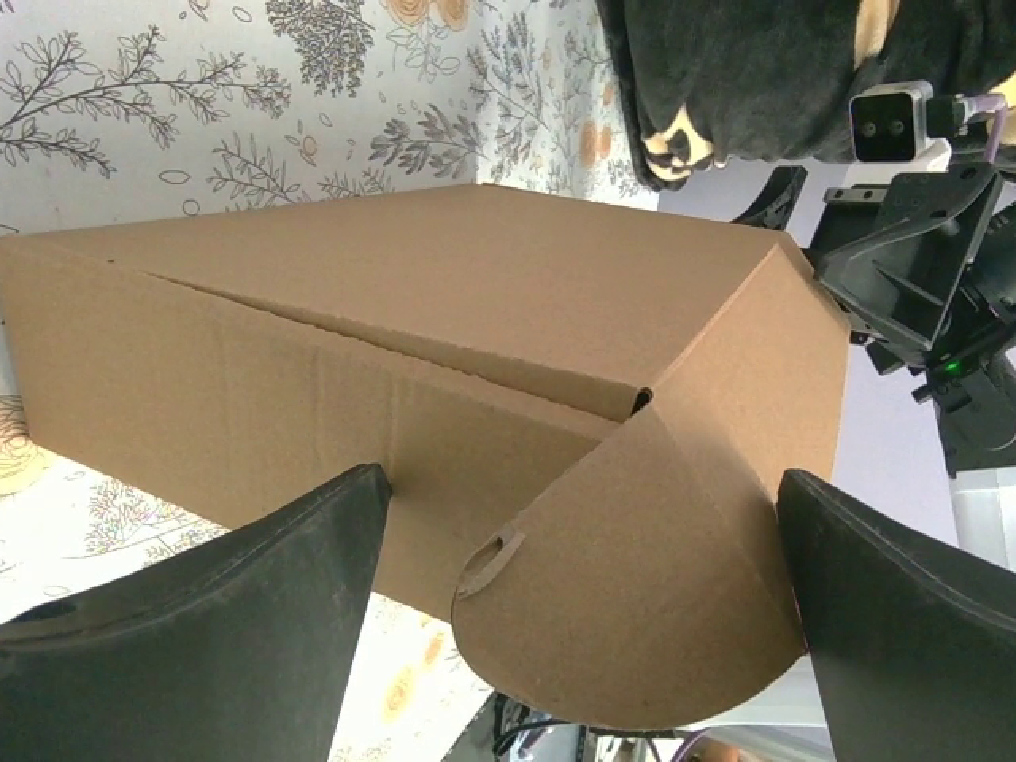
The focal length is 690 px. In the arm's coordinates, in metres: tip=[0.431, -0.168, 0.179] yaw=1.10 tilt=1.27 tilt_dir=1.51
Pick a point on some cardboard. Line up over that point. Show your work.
Cardboard: at (573, 356)
Going straight down, the gripper lands at: (583, 473)
Error right in the picture: about 0.001 m
Error up in the picture: about 0.027 m
Picture right, in the arm's axes = (cos(yaw), sin(yaw)) = (cos(1.10), sin(1.10)) = (0.454, 0.891)
Picture up, in the arm's axes = (-sin(yaw), cos(yaw)) = (-0.891, 0.454)
Move = error right * picture right + error up * picture up = 0.001 * (0.454, 0.891) + 0.027 * (-0.891, 0.454) = (-0.024, 0.013) m
New position = tip + move = (0.431, -0.168) + (-0.024, 0.013) = (0.407, -0.155) m
Distance to move = sqrt((-0.024)^2 + 0.013^2) = 0.027 m
Lined up before the move (within 0.02 m)? 0.027 >= 0.02, so no
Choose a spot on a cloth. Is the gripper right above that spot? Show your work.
Cloth: at (116, 111)
Going straight down, the gripper lands at: (583, 473)
Error right in the picture: about 0.043 m, after correcting for the viewing angle (in raw pixels, the point is left of the landing spot)
Error up in the picture: about 0.066 m
Picture right, in the arm's axes = (cos(yaw), sin(yaw)) = (cos(1.10), sin(1.10)) = (0.454, 0.891)
Picture up, in the arm's axes = (-sin(yaw), cos(yaw)) = (-0.891, 0.454)
Move = error right * picture right + error up * picture up = 0.043 * (0.454, 0.891) + 0.066 * (-0.891, 0.454) = (-0.039, 0.068) m
New position = tip + move = (0.431, -0.168) + (-0.039, 0.068) = (0.392, -0.100) m
Distance to move = sqrt((-0.039)^2 + 0.068^2) = 0.078 m
Lined up (within 0.02 m)? 0.078 >= 0.02, so no
